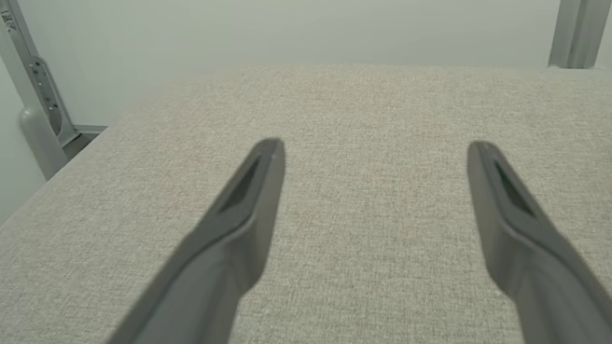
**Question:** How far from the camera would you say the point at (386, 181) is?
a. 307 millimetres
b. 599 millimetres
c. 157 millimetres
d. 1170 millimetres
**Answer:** a. 307 millimetres

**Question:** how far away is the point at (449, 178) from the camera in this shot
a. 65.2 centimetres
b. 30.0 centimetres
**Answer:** b. 30.0 centimetres

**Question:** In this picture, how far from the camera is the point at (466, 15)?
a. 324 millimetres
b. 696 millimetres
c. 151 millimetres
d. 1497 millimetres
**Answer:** b. 696 millimetres

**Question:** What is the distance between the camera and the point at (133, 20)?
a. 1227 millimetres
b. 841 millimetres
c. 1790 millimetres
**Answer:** b. 841 millimetres

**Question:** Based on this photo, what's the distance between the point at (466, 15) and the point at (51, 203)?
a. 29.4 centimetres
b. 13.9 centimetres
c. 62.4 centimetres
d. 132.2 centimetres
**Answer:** c. 62.4 centimetres

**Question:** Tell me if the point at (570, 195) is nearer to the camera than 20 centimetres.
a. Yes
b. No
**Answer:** b. No

